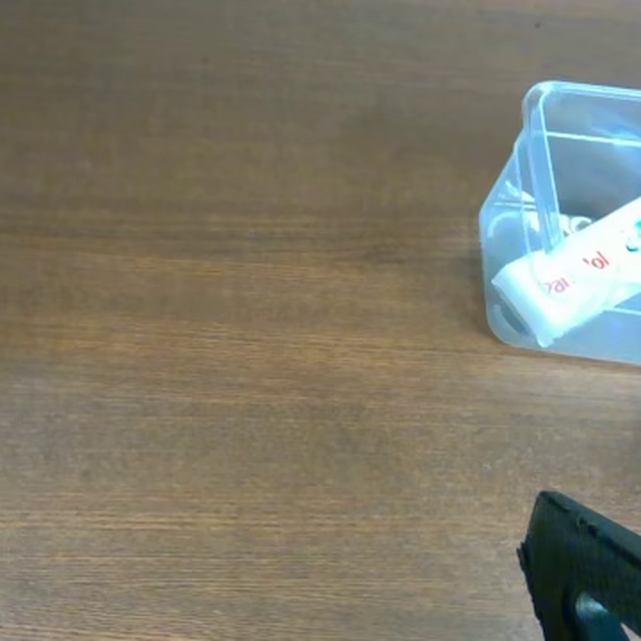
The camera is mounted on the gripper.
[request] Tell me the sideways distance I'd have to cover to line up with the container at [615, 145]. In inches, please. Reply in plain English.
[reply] The lateral move that lines the hand up with the container at [615, 145] is 8.7 inches to the right.
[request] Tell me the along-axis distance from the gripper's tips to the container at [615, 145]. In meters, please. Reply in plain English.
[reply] Along the tool axis, the container at [615, 145] sits beyond the tool tip by 0.290 meters.
